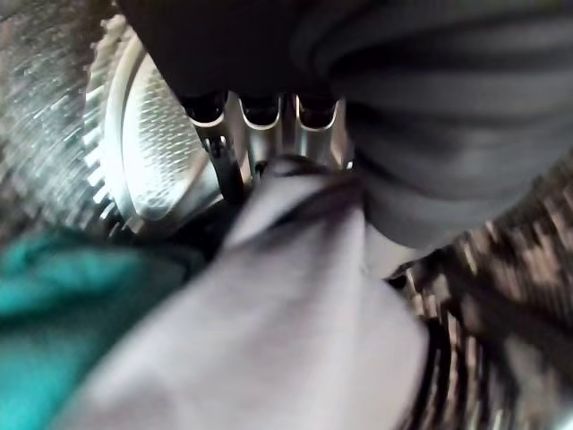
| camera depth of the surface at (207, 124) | 9.1 centimeters |
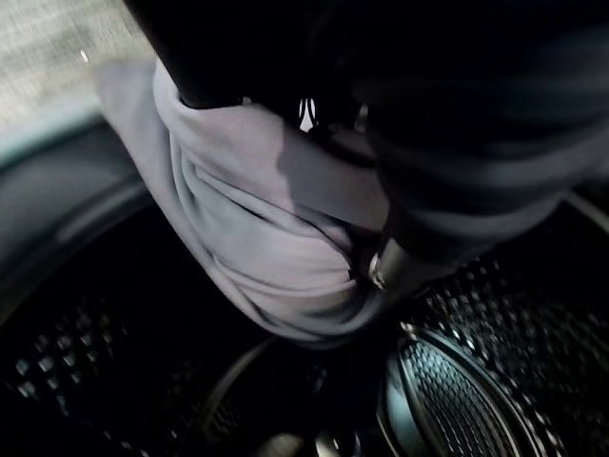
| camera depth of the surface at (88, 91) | 11.5 centimeters |
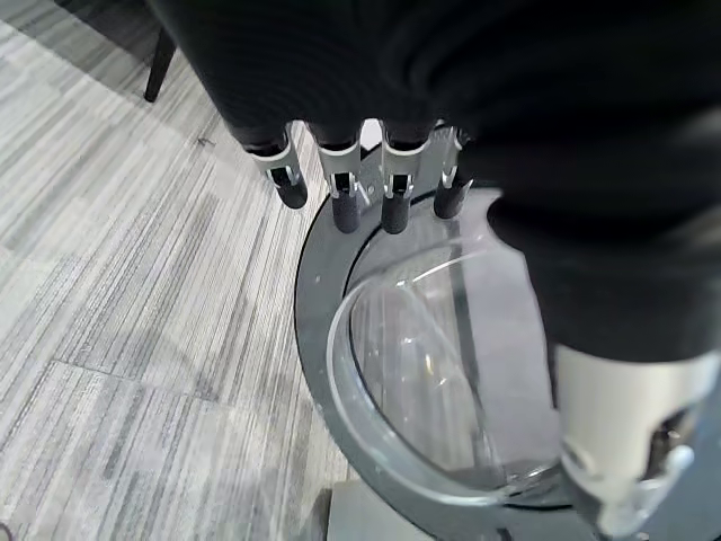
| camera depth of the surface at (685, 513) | 23.0 centimeters |
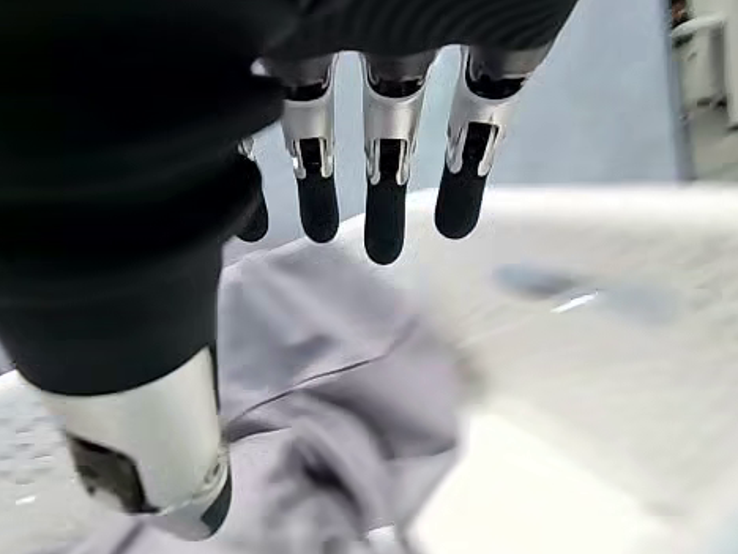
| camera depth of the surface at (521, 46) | 9.8 centimeters |
